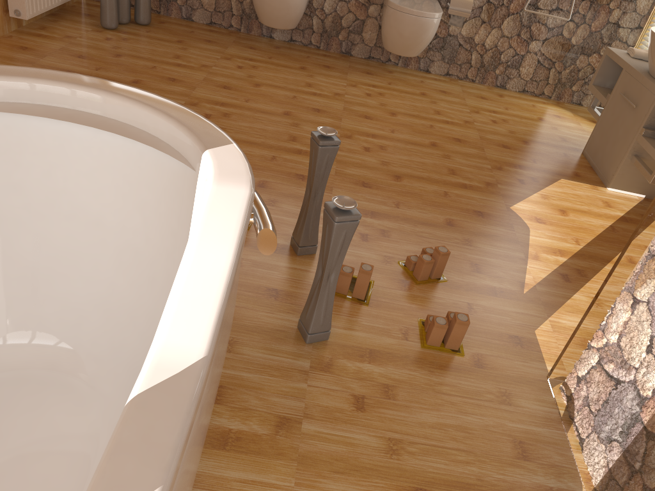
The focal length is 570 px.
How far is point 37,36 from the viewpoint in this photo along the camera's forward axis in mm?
3344

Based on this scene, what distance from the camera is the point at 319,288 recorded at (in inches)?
63.7

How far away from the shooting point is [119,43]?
11.6 ft

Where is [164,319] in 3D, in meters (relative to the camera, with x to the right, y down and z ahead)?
(-0.24, 0.11, 0.83)

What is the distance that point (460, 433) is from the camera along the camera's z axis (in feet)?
5.07

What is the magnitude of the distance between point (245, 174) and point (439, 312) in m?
1.11

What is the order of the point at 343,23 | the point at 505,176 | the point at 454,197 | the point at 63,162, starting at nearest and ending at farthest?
the point at 63,162 < the point at 454,197 < the point at 505,176 < the point at 343,23

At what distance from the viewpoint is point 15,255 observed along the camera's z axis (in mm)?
1369

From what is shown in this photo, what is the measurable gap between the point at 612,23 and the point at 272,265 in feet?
11.1

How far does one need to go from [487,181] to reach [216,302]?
7.53 ft

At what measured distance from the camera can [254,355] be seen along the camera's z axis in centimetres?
163

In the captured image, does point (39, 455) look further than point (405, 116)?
No

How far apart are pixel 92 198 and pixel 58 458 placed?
0.58 m

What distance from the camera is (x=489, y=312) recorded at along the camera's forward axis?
2.01 meters

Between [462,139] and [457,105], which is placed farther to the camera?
[457,105]

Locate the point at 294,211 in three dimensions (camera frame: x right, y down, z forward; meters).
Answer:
(-0.13, -0.14, 2.31)

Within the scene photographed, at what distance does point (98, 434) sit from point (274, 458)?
41cm

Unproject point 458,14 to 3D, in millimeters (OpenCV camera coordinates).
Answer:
(897, -1577, 3869)

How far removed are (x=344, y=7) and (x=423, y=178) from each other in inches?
74.1

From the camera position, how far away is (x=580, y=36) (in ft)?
13.3

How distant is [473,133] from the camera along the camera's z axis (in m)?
3.42

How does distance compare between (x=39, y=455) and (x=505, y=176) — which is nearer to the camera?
(x=39, y=455)

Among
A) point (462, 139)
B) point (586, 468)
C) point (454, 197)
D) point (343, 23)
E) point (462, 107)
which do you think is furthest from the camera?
point (343, 23)
